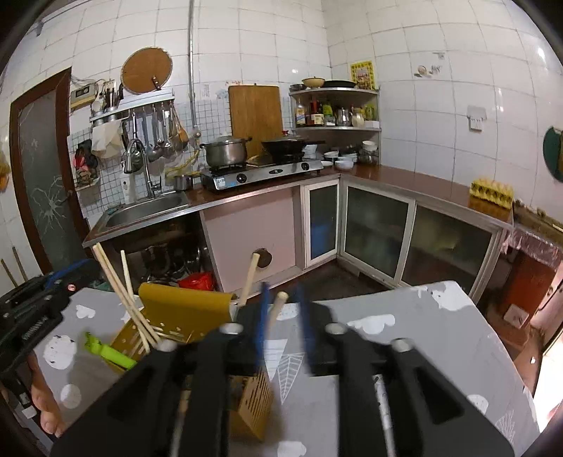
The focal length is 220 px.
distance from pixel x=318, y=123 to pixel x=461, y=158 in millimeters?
1128
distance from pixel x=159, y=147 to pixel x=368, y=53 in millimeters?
1803
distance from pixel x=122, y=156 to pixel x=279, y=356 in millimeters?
1467
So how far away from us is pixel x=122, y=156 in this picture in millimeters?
1069
